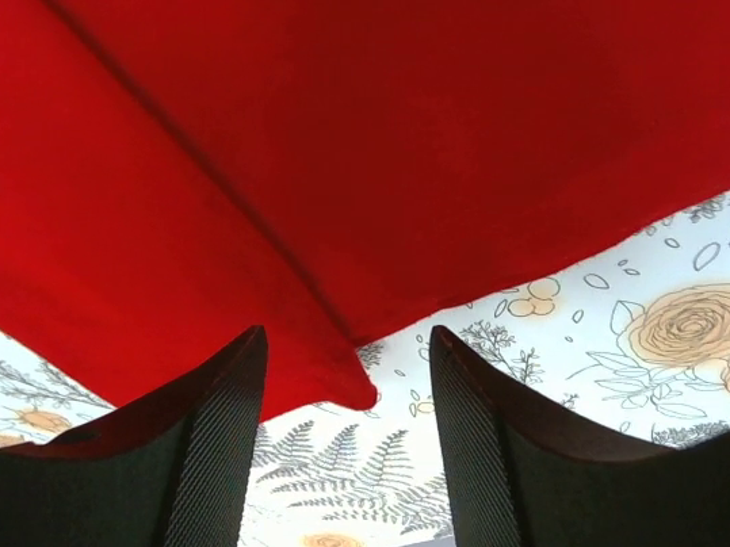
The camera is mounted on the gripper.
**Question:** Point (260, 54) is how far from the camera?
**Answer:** 0.108 metres

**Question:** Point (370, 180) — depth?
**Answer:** 0.129 metres

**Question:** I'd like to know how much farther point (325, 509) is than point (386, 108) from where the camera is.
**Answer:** 0.160 metres

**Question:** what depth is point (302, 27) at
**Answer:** 0.104 metres

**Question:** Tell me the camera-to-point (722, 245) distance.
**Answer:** 0.140 metres

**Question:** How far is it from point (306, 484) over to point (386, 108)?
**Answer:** 0.197 metres

